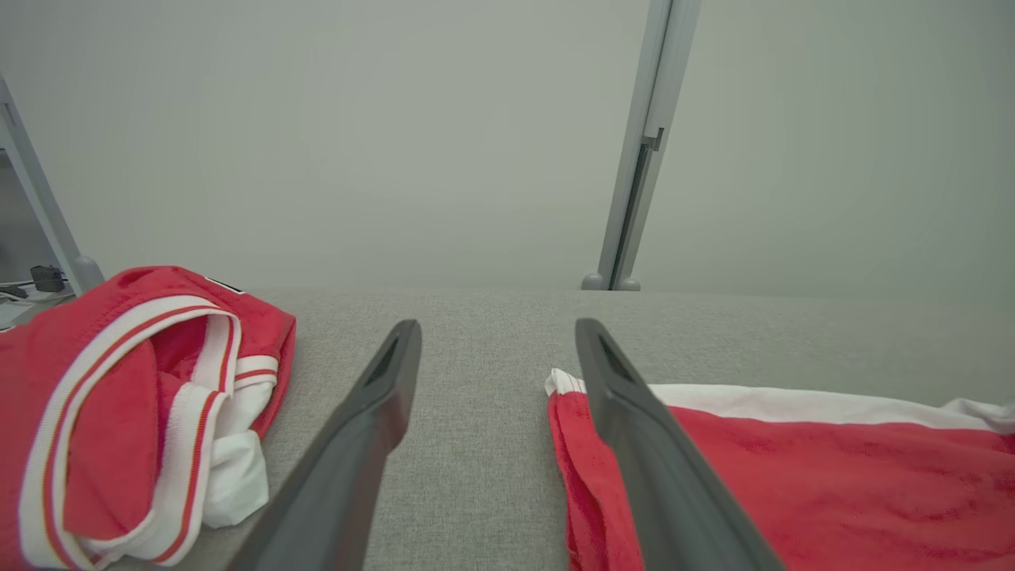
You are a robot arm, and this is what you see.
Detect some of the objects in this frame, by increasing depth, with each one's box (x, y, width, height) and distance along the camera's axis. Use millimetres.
- red and white cloth: [0, 267, 295, 302]; 169 mm
- red and white cloth: [546, 369, 469, 202]; 192 mm

